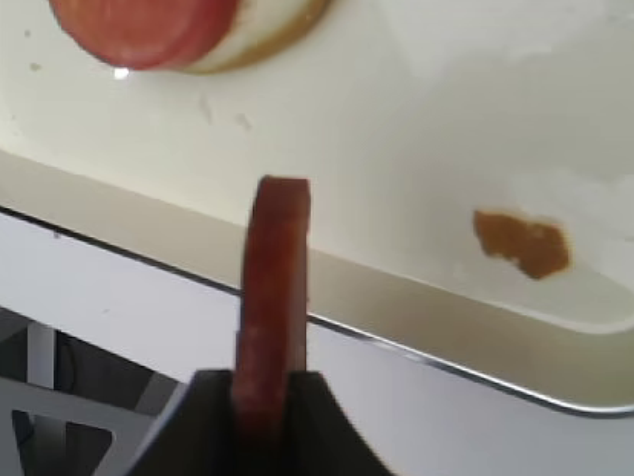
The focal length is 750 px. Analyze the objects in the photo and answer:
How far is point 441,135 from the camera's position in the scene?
0.666 ft

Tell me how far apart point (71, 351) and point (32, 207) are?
45.76 inches

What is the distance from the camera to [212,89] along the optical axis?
224 millimetres

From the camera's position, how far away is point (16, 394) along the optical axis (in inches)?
17.35

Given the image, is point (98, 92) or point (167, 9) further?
point (98, 92)

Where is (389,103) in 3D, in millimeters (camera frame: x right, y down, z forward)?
(20, -37, 205)

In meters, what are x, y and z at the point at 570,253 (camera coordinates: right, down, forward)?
(0.066, 0.004, 0.201)

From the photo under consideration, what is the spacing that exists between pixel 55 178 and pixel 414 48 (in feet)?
0.434

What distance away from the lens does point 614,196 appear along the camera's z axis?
0.632 ft

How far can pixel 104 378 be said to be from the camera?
4.317ft

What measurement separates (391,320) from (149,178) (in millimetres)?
94

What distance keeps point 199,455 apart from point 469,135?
0.134 m

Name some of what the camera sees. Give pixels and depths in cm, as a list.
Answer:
- tray [625,394]: 18.8 cm
- patty [273,296]: 10.3 cm

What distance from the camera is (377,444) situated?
0.249 m

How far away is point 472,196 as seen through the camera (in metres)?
0.206

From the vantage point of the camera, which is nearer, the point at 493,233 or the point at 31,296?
the point at 493,233

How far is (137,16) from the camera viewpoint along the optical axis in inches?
7.70

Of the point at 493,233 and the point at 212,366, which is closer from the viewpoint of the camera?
the point at 493,233
